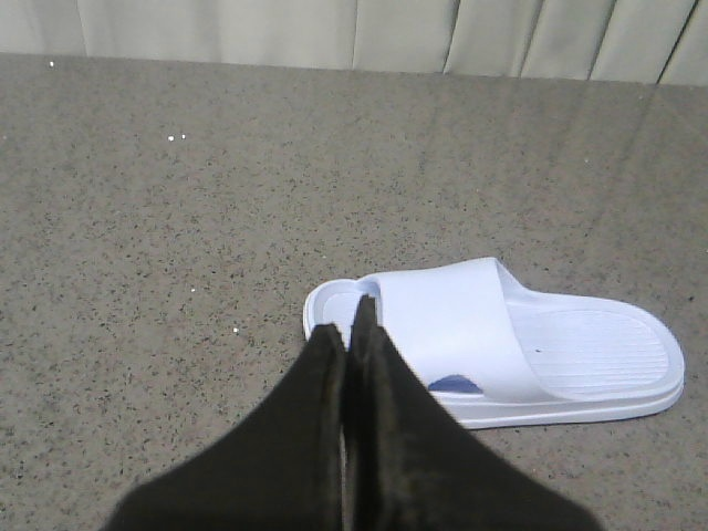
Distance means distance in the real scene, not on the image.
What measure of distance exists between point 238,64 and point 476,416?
52.6 centimetres

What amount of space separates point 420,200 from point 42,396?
1.045 feet

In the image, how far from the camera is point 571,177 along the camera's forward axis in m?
0.534

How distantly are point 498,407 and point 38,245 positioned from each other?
34.3 cm

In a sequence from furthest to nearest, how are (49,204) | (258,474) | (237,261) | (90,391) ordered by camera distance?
(49,204) > (237,261) > (90,391) > (258,474)

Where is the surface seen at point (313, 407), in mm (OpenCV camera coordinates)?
(-6, 25, 83)

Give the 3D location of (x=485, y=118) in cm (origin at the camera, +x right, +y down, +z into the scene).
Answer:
(14.7, -13.8, 61.4)

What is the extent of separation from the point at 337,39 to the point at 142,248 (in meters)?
0.380

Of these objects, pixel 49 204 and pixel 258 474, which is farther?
pixel 49 204

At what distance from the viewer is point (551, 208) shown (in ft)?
1.610

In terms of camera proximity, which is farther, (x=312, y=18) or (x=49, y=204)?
(x=312, y=18)

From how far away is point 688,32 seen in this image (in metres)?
0.683

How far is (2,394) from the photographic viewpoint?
1.024ft

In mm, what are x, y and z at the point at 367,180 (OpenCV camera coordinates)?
(12, -56, 502)

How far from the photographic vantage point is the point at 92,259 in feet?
1.308

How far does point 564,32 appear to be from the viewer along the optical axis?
2.228 feet

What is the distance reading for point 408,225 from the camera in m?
0.457

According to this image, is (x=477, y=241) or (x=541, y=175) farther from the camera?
(x=541, y=175)

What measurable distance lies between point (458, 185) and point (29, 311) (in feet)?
1.177

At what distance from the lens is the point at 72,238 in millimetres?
413

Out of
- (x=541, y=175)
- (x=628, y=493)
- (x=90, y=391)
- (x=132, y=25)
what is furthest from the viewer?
(x=132, y=25)

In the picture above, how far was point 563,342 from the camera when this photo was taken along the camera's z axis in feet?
1.150

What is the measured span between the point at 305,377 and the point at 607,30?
72.8 centimetres
